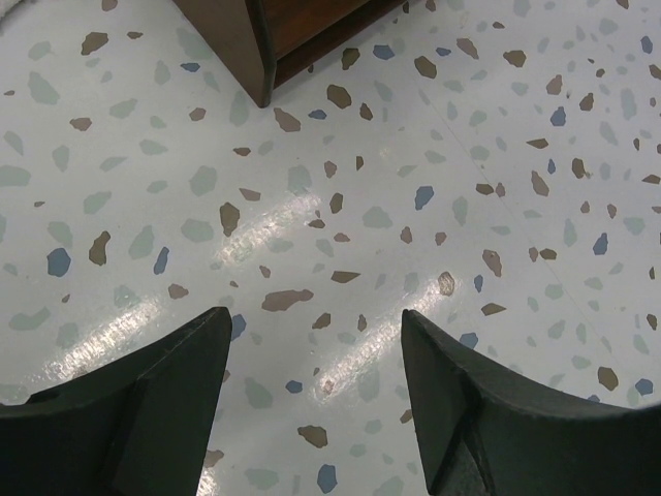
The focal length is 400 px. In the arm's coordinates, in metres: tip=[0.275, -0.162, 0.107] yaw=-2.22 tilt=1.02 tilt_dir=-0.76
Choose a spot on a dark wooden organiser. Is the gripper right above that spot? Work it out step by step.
Dark wooden organiser: pixel (266, 40)
Where the gripper would land: (291, 318)
Offset right in the picture: about -0.021 m
Offset up in the picture: about 0.135 m
Picture right, in the arm's axes = (cos(yaw), sin(yaw)) = (cos(-2.22), sin(-2.22)) = (-0.605, -0.797)
Picture up, in the arm's axes = (-sin(yaw), cos(yaw)) = (0.797, -0.605)
Move = offset right * picture right + offset up * picture up = -0.021 * (-0.605, -0.797) + 0.135 * (0.797, -0.605) = (0.120, -0.065) m
Goal = tip + move = (0.275, -0.162) + (0.120, -0.065) = (0.395, -0.227) m
Length of the move = sqrt(0.120^2 + (-0.065)^2) = 0.136 m
Lined up (within 0.02 m)? 0.136 >= 0.02, so no
